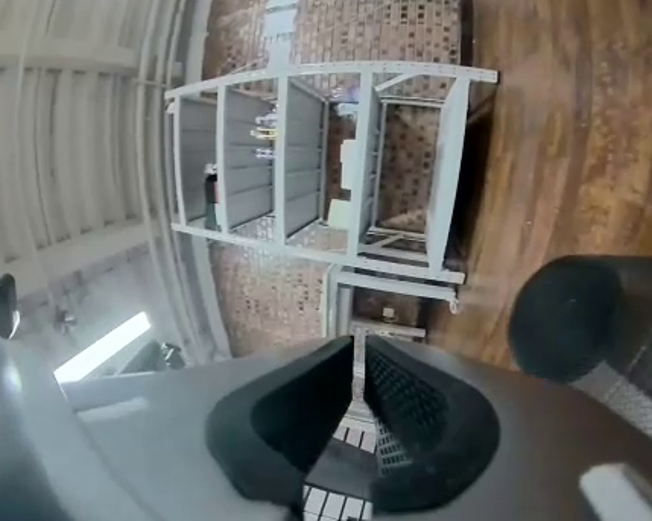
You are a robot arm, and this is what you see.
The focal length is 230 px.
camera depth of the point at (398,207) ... 153cm
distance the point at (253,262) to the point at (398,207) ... 150cm
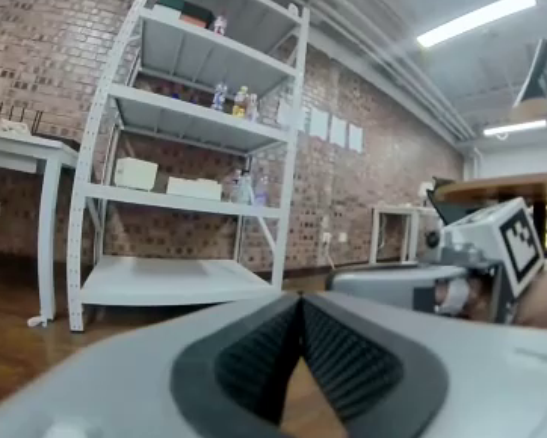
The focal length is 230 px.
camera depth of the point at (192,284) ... 109cm
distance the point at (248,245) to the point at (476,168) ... 529cm
